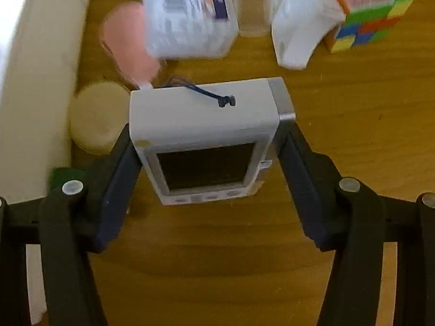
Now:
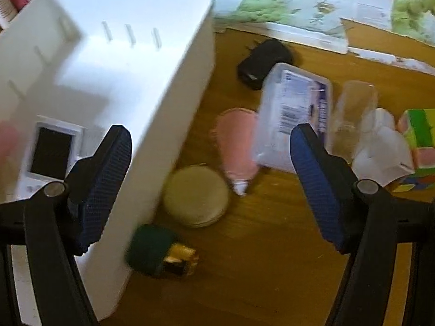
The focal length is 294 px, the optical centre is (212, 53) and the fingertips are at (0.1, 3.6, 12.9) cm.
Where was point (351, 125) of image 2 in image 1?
out of view
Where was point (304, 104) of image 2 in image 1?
out of view
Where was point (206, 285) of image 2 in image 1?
[151, 220]
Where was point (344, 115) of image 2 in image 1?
out of view
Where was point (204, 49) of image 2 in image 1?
out of view
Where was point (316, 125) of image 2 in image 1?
out of view
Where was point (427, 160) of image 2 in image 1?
[357, 0]
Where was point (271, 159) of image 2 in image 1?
[168, 47]
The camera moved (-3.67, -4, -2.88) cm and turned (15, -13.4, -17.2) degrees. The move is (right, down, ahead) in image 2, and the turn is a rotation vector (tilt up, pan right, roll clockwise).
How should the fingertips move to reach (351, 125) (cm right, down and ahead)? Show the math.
Match in image 1: out of view, so can't triangulate
Depth: about 22.3 cm
Right of the camera: about 11.8 cm
Down from the camera: about 6.1 cm
From the fingertips = (right, down, depth) - fingertips = (11.8, 6.1, 22.3) - (0.1, 3.6, 12.9) = (11.7, 2.5, 9.4) cm
Between the fingers? no
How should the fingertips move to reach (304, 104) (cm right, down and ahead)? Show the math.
Match in image 1: out of view, so can't triangulate
Depth: about 23.7 cm
Right of the camera: about 7.8 cm
Down from the camera: about 4.3 cm
From the fingertips = (right, down, depth) - fingertips = (7.8, 4.3, 23.7) - (0.1, 3.6, 12.9) = (7.7, 0.7, 10.8) cm
Between the fingers? no
